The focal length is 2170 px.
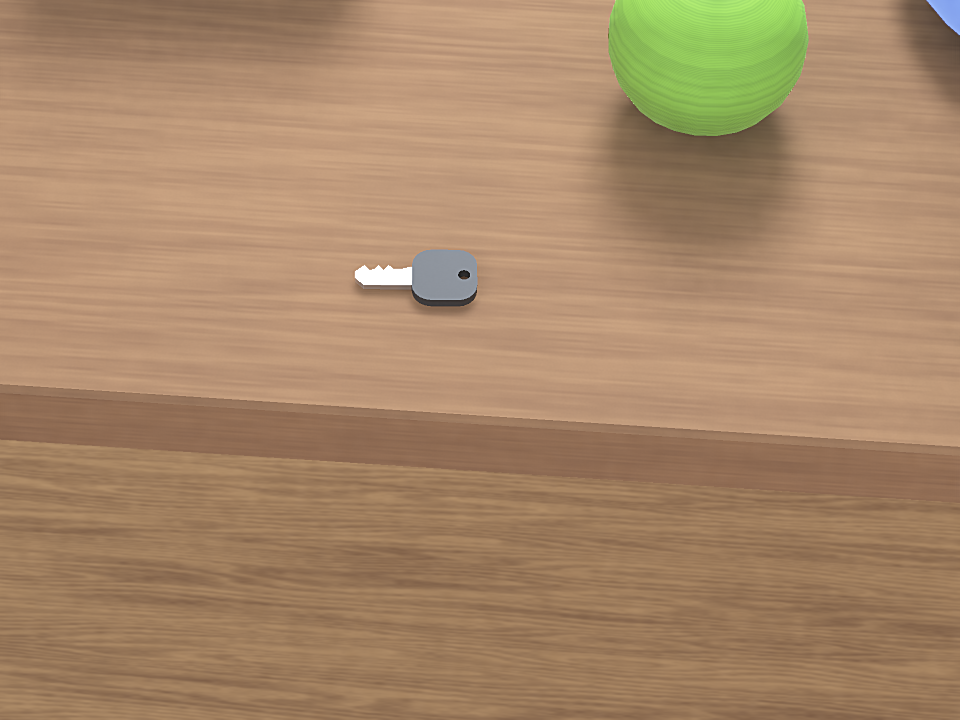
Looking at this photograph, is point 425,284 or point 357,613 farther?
point 357,613

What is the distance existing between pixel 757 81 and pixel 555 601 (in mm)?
894

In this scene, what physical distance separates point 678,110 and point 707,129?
0.046 ft

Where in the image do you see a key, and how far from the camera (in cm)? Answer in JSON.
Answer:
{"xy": [429, 278], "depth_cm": 71.0}

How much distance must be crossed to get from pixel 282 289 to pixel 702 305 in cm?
13.8

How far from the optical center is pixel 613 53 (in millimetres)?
736

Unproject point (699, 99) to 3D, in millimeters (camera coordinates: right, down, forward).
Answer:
(73, -86, 718)

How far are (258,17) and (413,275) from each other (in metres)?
0.137

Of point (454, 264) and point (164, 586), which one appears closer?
point (454, 264)

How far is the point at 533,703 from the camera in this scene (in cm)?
151.9

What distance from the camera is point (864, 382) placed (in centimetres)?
69.3

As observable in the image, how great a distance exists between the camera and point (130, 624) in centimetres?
155.0

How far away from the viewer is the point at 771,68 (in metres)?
0.717

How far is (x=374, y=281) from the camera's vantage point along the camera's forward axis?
710 mm

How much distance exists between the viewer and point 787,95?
740 mm

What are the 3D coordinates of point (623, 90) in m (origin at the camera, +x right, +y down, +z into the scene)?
(0.049, -0.092, 0.742)

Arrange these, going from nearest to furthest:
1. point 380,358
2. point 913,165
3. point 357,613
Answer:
point 380,358, point 913,165, point 357,613

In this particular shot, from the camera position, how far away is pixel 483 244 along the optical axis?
2.376 feet
